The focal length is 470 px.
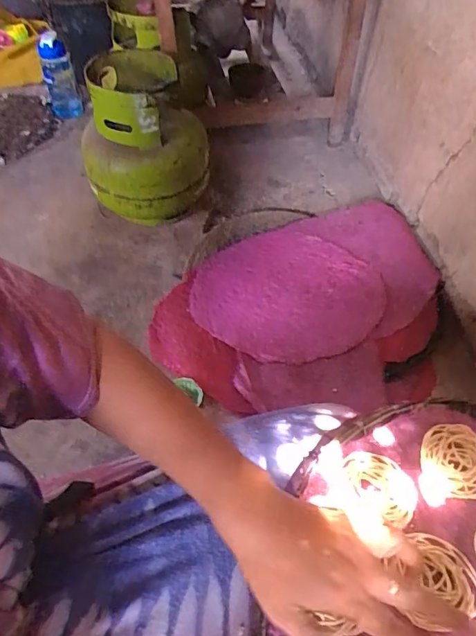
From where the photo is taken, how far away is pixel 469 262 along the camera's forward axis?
0.81 m

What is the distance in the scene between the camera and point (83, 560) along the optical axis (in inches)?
15.36

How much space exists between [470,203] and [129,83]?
64.2 centimetres

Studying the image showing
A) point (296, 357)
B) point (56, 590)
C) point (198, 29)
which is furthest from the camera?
point (198, 29)

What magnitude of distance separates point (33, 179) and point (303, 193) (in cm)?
62.8

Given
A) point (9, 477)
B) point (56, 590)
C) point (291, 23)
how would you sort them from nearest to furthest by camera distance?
point (9, 477), point (56, 590), point (291, 23)

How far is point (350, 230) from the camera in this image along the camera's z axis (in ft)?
3.19

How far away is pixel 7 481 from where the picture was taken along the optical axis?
30.0 centimetres

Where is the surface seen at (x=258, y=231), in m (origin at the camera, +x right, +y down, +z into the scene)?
(0.044, -0.185, 1.004)

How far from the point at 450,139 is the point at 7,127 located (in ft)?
3.36

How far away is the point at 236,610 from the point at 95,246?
0.72 metres

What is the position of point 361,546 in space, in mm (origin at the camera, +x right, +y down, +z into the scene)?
(89, 165, 337)

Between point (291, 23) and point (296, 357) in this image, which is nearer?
point (296, 357)

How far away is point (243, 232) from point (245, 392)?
0.40 meters

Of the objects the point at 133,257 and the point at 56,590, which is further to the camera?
the point at 133,257

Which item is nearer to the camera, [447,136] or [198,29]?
[447,136]

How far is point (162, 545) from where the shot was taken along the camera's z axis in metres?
0.42

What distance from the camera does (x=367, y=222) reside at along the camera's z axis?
0.98 metres

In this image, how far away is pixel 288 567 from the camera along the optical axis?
1.038 feet

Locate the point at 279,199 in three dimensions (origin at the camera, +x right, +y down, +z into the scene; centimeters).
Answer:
(9.7, -28.0, 110.1)

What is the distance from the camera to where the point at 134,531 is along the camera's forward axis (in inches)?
16.43

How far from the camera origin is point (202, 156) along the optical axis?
0.87 metres

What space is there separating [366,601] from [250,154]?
99.6 cm
